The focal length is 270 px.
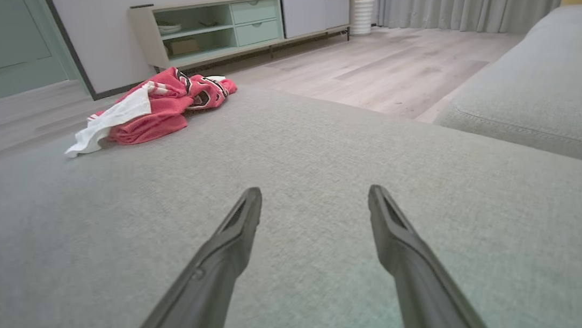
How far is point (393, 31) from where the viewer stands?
10.643 feet

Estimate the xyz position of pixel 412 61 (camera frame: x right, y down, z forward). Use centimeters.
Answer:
(94.2, -79.9, 200.3)

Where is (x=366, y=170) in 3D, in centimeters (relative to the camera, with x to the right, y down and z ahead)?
(6.5, 0.6, 22.4)

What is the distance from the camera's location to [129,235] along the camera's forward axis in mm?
204

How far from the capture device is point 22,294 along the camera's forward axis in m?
0.180

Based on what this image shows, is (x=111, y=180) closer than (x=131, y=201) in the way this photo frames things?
No

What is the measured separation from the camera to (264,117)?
14.21 inches

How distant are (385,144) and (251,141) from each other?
145mm

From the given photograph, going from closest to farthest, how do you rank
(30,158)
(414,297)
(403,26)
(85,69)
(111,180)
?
(414,297) < (111,180) < (30,158) < (85,69) < (403,26)

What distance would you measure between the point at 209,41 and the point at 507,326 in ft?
8.137

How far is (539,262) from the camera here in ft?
0.432

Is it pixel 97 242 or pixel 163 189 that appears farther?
pixel 163 189

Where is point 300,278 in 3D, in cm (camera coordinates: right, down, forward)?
(0.6, 6.5, 14.8)

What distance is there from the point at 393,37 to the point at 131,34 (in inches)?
98.28

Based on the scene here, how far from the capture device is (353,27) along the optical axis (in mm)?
3067

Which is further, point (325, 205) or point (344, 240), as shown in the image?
point (325, 205)

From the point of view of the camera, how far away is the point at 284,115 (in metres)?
0.362

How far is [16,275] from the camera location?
19.7 centimetres

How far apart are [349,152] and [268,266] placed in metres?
0.140

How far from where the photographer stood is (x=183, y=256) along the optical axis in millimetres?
177

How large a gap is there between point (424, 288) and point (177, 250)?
0.166 meters

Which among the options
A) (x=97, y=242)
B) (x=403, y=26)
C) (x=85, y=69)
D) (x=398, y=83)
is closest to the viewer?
(x=97, y=242)

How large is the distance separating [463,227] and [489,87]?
0.429 m
